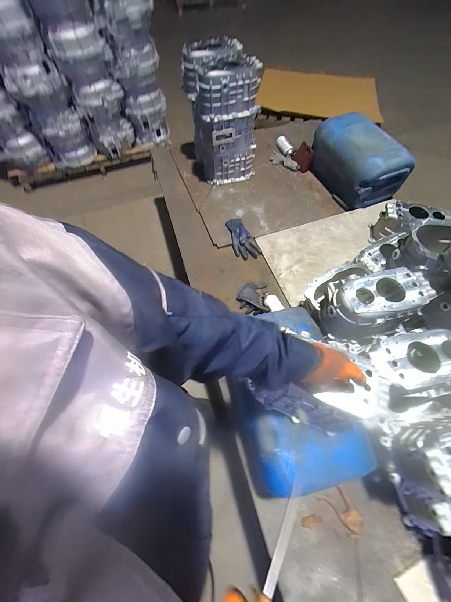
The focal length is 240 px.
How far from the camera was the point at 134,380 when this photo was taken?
6.68 inches

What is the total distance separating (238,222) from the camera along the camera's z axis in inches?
48.28

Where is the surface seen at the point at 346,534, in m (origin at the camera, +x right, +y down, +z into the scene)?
(0.340, 0.657, 0.684)

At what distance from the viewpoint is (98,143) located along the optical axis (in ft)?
7.496

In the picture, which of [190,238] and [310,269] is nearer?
[310,269]

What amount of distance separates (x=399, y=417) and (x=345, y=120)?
123.7 centimetres

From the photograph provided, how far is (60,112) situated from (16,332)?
2838 millimetres

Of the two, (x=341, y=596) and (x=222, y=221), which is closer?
(x=341, y=596)

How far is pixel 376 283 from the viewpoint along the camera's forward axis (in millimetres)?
706

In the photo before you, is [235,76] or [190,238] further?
[190,238]

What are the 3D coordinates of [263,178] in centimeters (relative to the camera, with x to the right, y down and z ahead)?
(21.8, -71.0, 140.5)

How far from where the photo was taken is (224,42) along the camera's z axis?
3.429 feet

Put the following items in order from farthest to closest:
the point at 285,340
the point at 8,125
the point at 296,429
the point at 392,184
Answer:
the point at 8,125 → the point at 392,184 → the point at 296,429 → the point at 285,340

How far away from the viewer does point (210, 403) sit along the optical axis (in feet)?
3.899

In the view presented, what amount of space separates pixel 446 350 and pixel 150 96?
2.542 m

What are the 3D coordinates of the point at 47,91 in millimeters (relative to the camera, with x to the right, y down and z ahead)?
(-1435, -1687, 1955)

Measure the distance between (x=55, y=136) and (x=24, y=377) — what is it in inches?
111.77

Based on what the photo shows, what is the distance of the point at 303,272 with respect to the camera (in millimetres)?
1106

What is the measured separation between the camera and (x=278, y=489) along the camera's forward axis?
57.7cm

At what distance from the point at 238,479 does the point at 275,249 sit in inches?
39.97

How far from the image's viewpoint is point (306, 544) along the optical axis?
2.180 ft

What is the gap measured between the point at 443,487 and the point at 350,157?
1.273m

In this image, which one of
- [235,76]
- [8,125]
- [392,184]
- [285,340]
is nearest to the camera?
[285,340]
